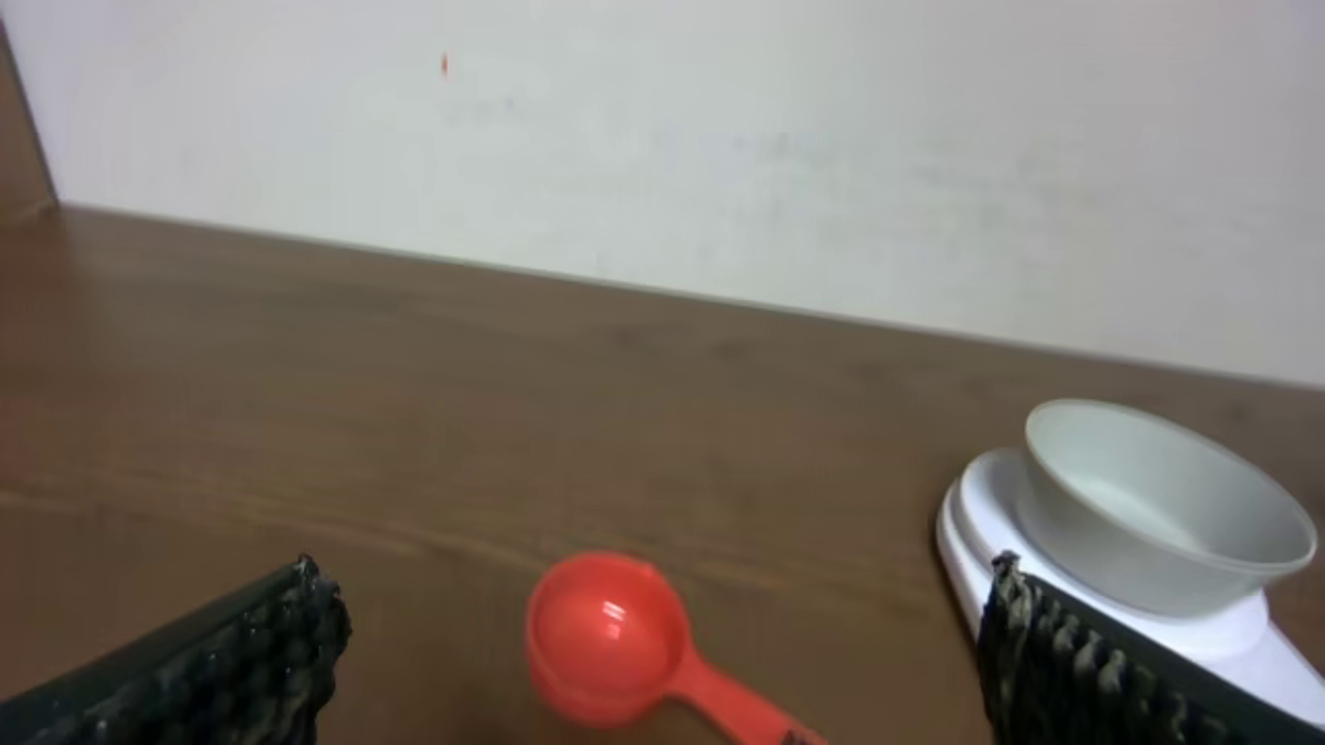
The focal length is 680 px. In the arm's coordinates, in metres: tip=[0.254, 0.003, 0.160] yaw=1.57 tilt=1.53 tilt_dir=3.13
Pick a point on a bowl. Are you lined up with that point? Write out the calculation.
Bowl: pixel (1133, 545)
Spot straight below the gripper: below the picture
Error right in the picture ≈ 0.206 m
Error up in the picture ≈ 0.138 m
Picture right, in the arm's axes = (cos(yaw), sin(yaw)) = (cos(1.57), sin(1.57)) = (0.001, 1.000)
Picture up, in the arm's axes = (-sin(yaw), cos(yaw)) = (-1.000, 0.001)
Move = error right * picture right + error up * picture up = 0.206 * (0.001, 1.000) + 0.138 * (-1.000, 0.001) = (-0.138, 0.206) m
Goal = tip + move = (0.254, 0.003) + (-0.138, 0.206) = (0.116, 0.209) m
Distance to move = sqrt((-0.138)^2 + 0.206^2) = 0.248 m
Lined up (within 0.02 m)? 0.248 >= 0.02, so no
